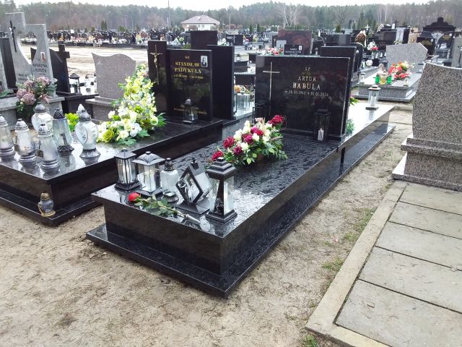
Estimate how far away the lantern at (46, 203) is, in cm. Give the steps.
Endpoints: (43, 192), (48, 217)
Physical size: about 18.3 cm
Apparent size = sqrt((48 - 43)^2 + (217 - 192)^2) = 25 px
Focal length: about 370 px
Distance from the camera = focal length * physical size / apparent size = 370 * 18.3 / 25 = 270.8 cm
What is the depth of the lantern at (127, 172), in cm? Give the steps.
Endpoints: (126, 148), (125, 191)
Physical size: about 29.3 cm
Apparent size = sqrt((126 - 125)^2 + (191 - 148)^2) = 43 px
Distance from the camera = focal length * physical size / apparent size = 370 * 29.3 / 43 = 252.1 cm
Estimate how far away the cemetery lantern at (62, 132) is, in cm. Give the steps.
Endpoints: (55, 109), (68, 154)
Physical size: about 39.5 cm
Apparent size = sqrt((68 - 55)^2 + (154 - 109)^2) = 47 px
Distance from the camera = focal length * physical size / apparent size = 370 * 39.5 / 47 = 311.0 cm
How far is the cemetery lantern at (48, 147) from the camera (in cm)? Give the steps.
Endpoints: (44, 123), (48, 171)
Physical size: about 34.1 cm
Apparent size = sqrt((48 - 44)^2 + (171 - 123)^2) = 48 px
Distance from the camera = focal length * physical size / apparent size = 370 * 34.1 / 48 = 262.9 cm
